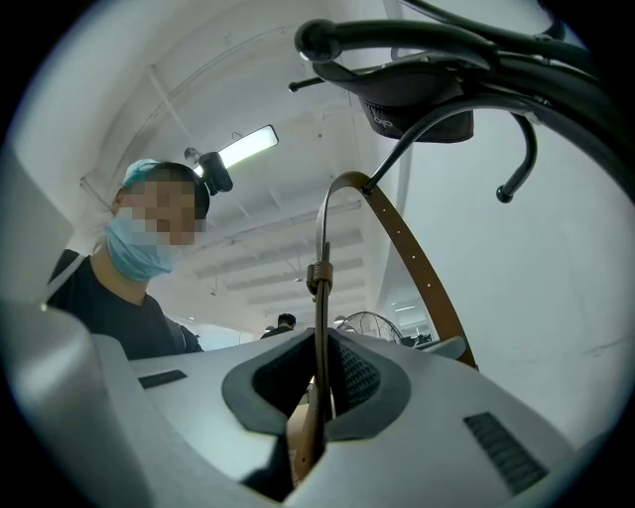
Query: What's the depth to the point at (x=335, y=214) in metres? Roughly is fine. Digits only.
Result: 2.8
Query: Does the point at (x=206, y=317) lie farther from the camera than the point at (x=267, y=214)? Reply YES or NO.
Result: YES
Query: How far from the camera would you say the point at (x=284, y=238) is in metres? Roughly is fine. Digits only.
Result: 3.2
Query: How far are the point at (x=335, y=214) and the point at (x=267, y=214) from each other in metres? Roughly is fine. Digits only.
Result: 1.3
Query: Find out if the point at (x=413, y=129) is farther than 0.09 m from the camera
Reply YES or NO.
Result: YES
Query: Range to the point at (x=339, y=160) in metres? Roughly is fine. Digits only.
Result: 1.9
